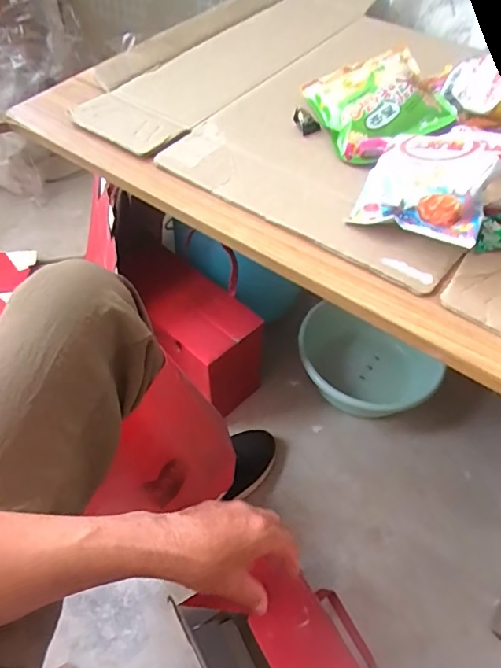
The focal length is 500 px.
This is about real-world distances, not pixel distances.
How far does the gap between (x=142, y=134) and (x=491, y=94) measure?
37.3cm

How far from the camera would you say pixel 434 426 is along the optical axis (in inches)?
34.03

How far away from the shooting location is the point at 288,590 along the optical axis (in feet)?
1.56

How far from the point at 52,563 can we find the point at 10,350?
158mm

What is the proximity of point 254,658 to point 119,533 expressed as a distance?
434 mm

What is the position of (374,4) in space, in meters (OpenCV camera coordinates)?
(0.197, -0.522, 0.787)

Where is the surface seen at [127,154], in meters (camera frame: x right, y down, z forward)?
(-0.139, -0.203, 0.562)

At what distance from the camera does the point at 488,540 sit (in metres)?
0.76

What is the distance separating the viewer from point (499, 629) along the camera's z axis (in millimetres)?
670

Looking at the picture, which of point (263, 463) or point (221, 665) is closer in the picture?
point (221, 665)

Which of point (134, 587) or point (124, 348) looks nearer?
point (124, 348)

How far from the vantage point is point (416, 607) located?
70.4cm

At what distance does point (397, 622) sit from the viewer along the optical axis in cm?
69.1

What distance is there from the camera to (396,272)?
43.3cm

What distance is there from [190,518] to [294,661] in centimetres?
18.0

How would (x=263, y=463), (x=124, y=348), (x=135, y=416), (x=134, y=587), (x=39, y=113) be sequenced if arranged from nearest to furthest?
(x=124, y=348) < (x=135, y=416) < (x=39, y=113) < (x=134, y=587) < (x=263, y=463)

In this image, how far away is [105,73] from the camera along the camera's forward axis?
669 millimetres

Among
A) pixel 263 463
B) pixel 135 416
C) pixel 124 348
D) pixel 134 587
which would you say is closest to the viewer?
pixel 124 348

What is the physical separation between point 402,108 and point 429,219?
186mm

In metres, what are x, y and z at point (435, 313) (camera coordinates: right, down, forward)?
(0.152, -0.017, 0.409)

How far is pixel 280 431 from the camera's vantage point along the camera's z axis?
85.9cm

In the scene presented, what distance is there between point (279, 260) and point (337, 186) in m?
0.12

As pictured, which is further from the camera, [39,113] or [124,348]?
[39,113]
